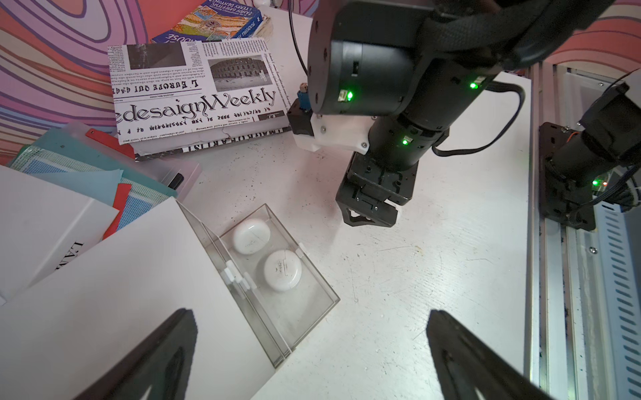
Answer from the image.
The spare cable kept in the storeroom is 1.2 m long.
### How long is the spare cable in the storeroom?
1.2 m

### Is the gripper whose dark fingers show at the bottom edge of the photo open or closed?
It is open

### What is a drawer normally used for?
It is used for storing things and keeping them tidy.

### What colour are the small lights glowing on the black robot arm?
Green

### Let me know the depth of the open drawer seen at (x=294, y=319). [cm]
28.2 cm

